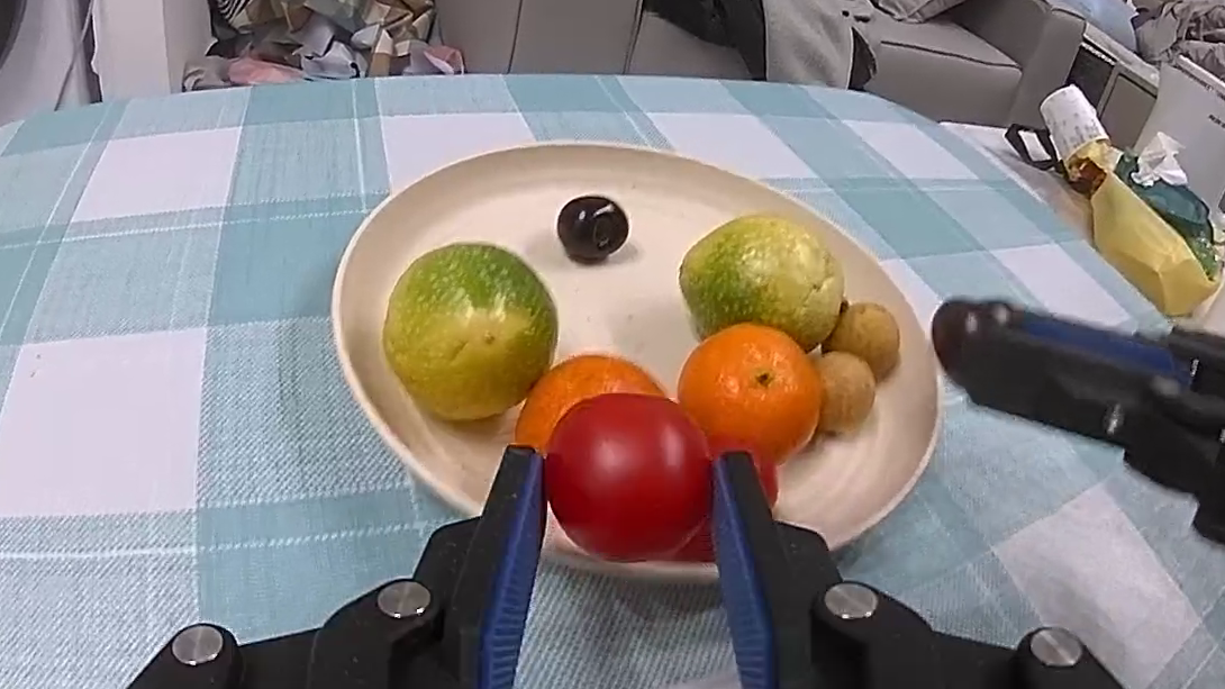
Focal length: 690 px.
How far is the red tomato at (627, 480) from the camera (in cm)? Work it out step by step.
Actual span ≈ 3.0 cm
Opposite edges: (627, 392), (627, 560)
Span in pixels = 560 − 392 = 168 px
Distance from the camera = focal length × actual span / span in pixels = 690 × 3.0 / 168 = 12.3 cm
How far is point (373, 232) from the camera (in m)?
0.217
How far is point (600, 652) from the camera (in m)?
0.149
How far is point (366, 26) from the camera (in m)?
1.262
